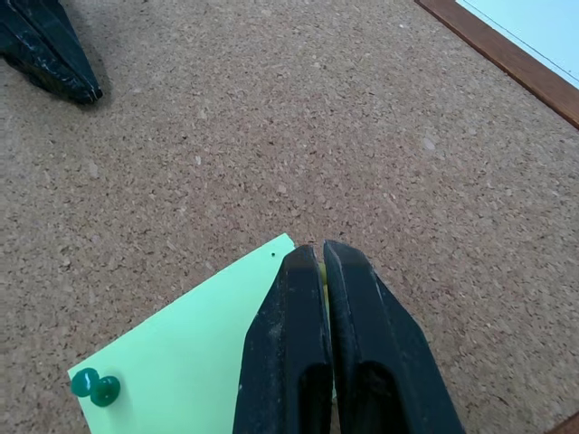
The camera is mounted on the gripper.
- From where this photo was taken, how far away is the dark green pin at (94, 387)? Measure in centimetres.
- Approximately 9.7 cm.
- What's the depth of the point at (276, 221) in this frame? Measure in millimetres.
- Approximately 127 mm.
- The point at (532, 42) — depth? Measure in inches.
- Approximately 7.9 in.
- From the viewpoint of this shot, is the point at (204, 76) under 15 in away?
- Yes.
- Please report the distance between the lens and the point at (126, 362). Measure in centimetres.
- Approximately 10.3 cm.
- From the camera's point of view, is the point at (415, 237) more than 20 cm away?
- No.
